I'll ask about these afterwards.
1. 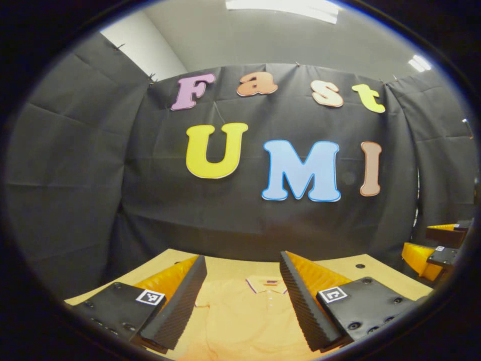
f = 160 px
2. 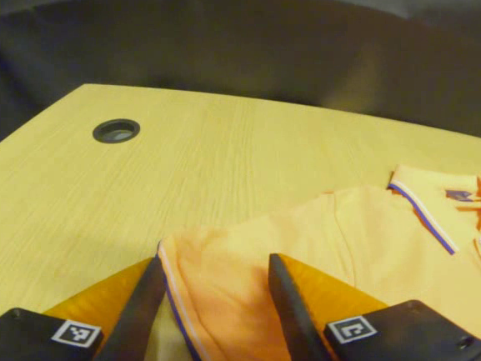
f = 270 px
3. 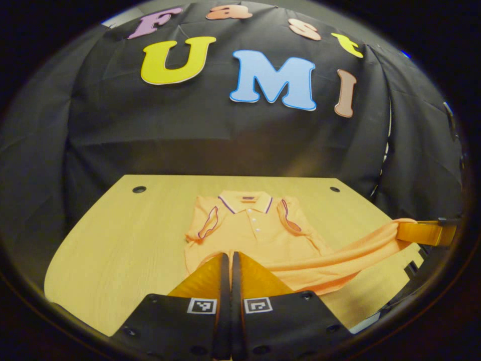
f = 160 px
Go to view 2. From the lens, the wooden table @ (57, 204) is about 8.0 inches away.
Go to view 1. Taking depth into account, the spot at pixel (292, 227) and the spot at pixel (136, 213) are 21.4 inches apart.
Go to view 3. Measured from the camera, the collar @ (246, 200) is 20.6 inches away.
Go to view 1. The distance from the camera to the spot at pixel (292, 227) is 17.0 inches.
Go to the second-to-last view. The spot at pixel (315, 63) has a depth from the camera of 13.0 inches.
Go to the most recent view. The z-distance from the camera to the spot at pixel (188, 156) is 25.4 inches.
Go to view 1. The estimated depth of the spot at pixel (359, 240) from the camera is 15.9 inches.
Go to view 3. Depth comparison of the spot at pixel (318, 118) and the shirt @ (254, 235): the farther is the spot at pixel (318, 118).
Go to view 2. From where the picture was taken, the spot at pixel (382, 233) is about 8.0 inches away.
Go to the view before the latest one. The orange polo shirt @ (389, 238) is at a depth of 7.9 inches.
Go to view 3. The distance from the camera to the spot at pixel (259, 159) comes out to 27.7 inches.
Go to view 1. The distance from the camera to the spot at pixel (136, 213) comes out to 19.5 inches.
